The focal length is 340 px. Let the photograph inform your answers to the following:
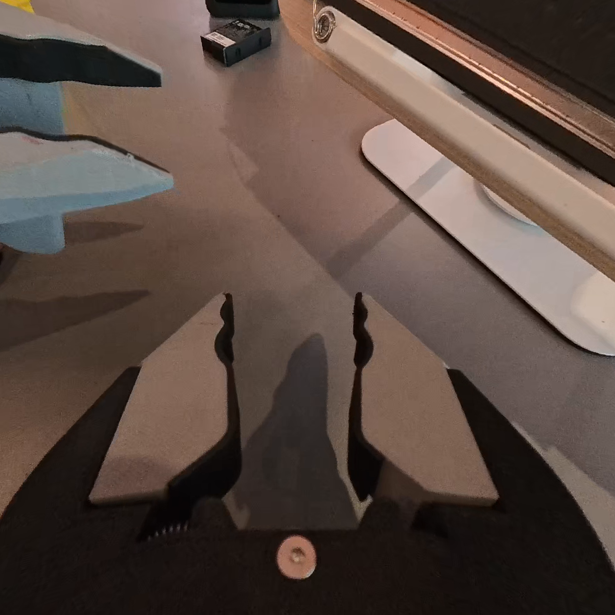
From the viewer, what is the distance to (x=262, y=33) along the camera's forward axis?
1.060 ft

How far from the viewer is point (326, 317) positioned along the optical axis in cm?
19.3

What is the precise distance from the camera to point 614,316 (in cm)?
20.2

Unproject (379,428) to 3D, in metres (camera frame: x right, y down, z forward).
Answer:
(0.016, 0.027, 0.074)

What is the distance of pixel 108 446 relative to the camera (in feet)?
0.219

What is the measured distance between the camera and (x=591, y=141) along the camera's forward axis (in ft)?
0.400

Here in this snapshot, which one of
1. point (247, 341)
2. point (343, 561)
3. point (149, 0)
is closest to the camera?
point (343, 561)

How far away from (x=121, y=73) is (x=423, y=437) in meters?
0.165

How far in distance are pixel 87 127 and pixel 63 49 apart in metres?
0.168

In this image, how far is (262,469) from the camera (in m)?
0.149

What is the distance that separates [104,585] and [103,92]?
0.351 meters

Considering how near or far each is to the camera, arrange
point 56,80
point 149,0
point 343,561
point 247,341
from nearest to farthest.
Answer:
point 343,561
point 56,80
point 247,341
point 149,0

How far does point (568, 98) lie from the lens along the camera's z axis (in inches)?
4.96

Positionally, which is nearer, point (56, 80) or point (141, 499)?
point (141, 499)

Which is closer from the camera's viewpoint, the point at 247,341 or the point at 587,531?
the point at 587,531

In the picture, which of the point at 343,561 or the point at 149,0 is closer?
the point at 343,561

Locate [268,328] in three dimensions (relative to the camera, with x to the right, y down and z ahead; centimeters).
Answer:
(-2.2, 1.2, 18.6)

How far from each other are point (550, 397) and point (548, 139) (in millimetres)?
125

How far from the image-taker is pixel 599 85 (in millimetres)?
121

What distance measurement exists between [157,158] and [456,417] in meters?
0.260

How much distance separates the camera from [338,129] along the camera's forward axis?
0.281 meters

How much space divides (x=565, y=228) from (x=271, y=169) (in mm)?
189

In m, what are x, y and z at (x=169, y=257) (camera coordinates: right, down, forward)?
(-0.085, -0.030, 0.205)
